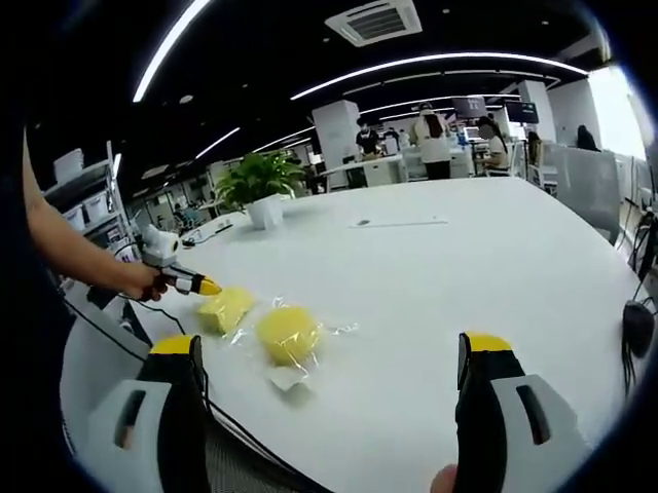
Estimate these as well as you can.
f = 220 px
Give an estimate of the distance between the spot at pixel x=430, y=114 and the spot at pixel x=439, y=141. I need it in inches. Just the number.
14
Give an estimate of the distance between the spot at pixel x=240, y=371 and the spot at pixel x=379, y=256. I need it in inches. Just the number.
13
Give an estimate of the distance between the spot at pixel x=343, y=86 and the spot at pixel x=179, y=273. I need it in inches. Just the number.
213
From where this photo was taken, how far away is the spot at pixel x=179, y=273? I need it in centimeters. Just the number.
34
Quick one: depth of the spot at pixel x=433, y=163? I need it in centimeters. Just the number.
236
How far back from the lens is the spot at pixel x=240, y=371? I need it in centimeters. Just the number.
23
